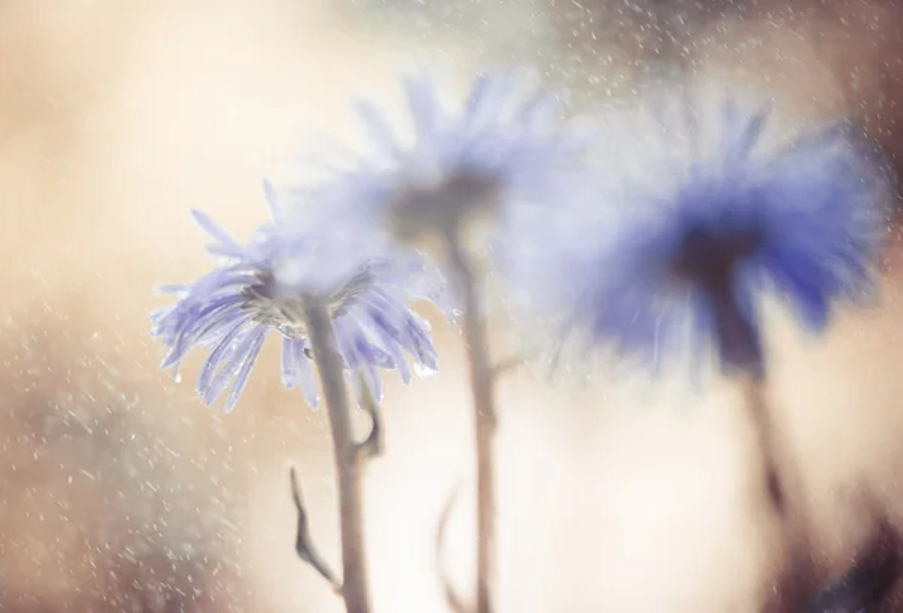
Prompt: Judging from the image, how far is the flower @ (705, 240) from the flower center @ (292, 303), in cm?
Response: around 4.4 cm

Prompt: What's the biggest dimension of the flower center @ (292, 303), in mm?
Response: around 14 mm

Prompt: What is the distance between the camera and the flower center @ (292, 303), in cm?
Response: around 13.5 cm

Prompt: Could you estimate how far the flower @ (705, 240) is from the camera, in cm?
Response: around 13.9 cm

